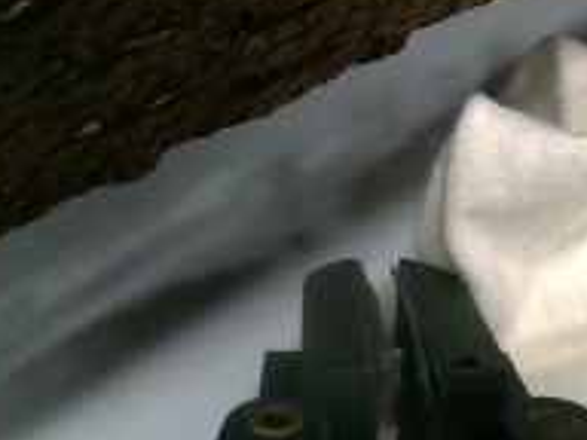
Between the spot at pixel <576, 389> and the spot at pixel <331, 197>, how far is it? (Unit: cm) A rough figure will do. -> approx. 5 centimetres
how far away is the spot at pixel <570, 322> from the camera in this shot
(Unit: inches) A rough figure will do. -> approx. 4 inches
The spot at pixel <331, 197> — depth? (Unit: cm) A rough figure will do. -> approx. 13 centimetres
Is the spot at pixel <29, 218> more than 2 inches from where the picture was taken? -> yes
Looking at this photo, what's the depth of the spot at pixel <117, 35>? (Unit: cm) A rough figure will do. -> approx. 9 centimetres
